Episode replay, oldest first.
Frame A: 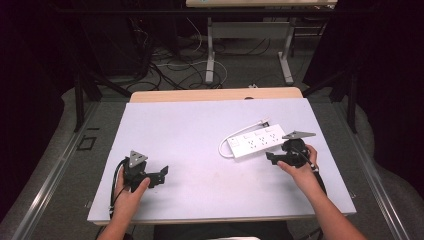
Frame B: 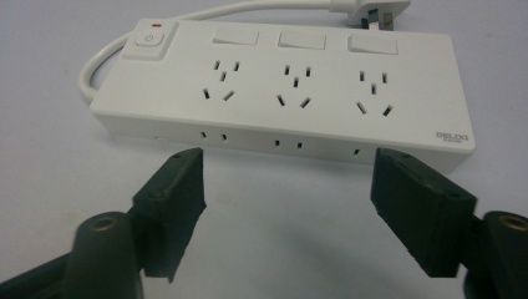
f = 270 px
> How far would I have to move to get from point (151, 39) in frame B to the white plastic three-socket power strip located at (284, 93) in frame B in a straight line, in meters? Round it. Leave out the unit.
0.10
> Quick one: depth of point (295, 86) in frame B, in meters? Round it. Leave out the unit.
0.16
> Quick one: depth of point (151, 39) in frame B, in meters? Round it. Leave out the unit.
0.18
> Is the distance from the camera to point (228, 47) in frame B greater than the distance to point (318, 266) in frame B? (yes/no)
yes
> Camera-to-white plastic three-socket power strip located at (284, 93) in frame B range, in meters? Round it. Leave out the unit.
0.16
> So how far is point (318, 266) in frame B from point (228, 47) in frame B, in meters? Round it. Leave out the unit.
0.14
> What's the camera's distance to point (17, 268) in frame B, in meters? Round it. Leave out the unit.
0.14
